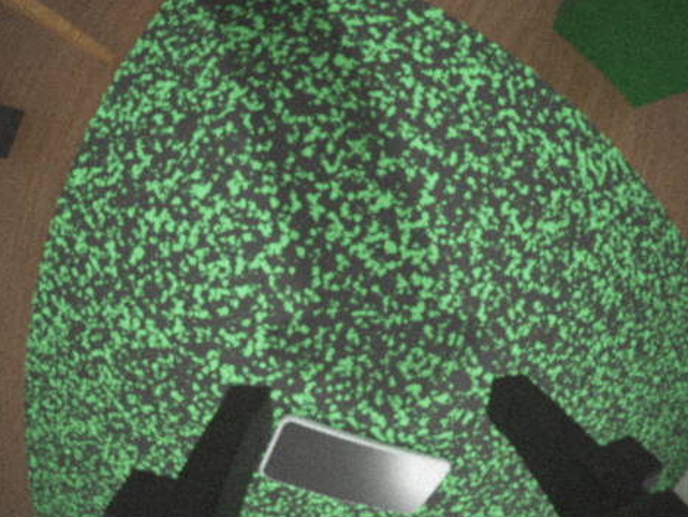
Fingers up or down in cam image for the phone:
down
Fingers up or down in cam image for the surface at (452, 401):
down
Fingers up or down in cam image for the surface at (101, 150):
up
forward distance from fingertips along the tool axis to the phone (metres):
0.094
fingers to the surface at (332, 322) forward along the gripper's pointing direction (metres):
0.106
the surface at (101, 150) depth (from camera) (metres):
0.206
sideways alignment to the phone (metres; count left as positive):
0.006
